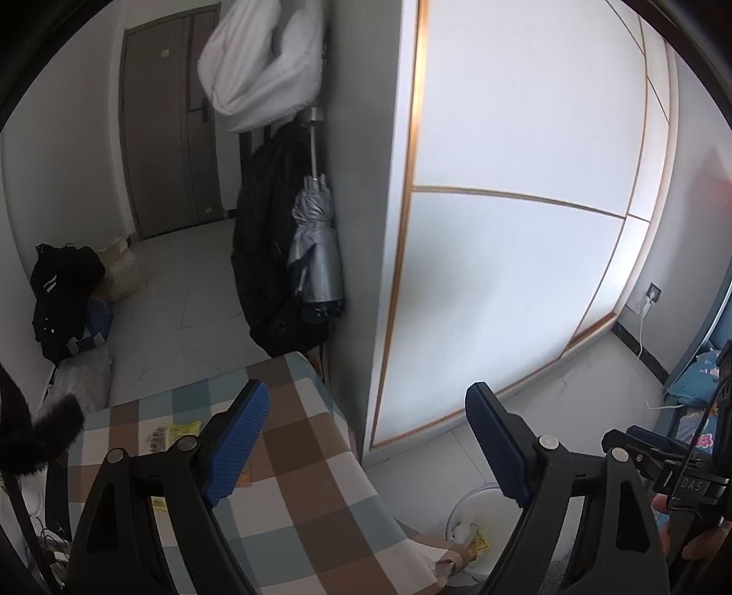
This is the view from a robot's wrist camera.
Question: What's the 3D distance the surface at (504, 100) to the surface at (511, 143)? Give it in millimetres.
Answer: Around 58 millimetres.

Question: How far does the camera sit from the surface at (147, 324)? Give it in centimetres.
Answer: The surface at (147, 324) sits about 103.8 centimetres away.

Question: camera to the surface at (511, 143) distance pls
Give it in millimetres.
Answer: Roughly 264 millimetres.

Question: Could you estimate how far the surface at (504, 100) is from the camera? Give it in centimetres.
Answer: 22.4 centimetres from the camera.

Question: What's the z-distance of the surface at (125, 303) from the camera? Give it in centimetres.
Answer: About 114.1 centimetres from the camera.

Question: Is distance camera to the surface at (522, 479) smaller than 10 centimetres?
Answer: Yes

